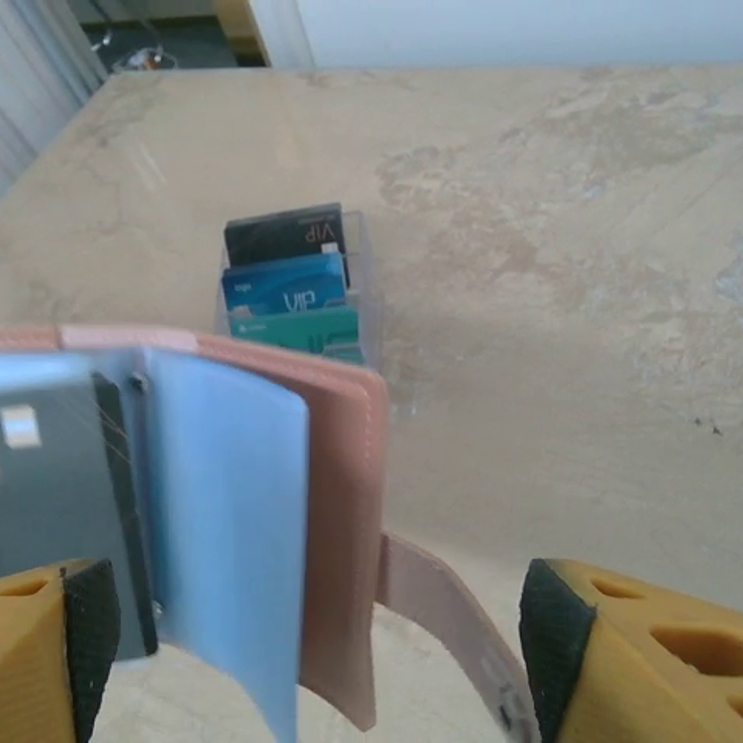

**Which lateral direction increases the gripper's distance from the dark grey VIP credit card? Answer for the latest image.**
right

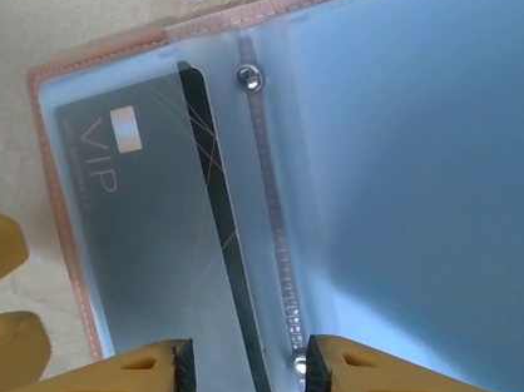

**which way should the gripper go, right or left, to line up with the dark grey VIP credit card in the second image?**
left

